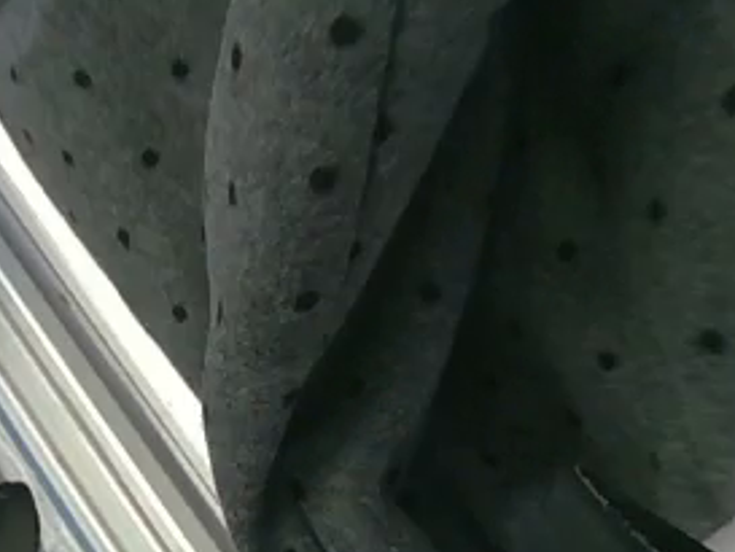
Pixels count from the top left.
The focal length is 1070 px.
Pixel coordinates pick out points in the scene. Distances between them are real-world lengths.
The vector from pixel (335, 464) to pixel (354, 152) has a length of 2.5 in.
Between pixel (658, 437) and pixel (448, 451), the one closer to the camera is pixel (658, 437).
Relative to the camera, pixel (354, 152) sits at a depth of 6.1 in.
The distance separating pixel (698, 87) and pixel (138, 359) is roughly 8.8 in.
